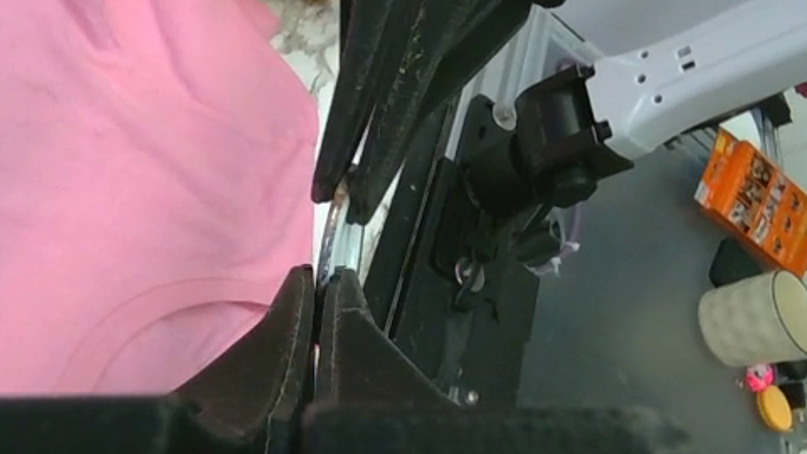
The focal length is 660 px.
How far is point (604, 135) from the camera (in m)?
0.451
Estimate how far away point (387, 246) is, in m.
0.510
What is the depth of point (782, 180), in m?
0.813
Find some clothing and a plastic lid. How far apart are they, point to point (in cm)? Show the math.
Clothing: pixel (63, 140), depth ~ 39.4 cm
Plastic lid: pixel (775, 409), depth ~ 69.9 cm
Difference across the image ~ 68.0 cm
Depth difference = 69.9 - 39.4 = 30.5 cm
Distance = sqrt(difference across the image**2 + depth difference**2) = sqrt(68.0**2 + 30.5**2) = 74.5 cm
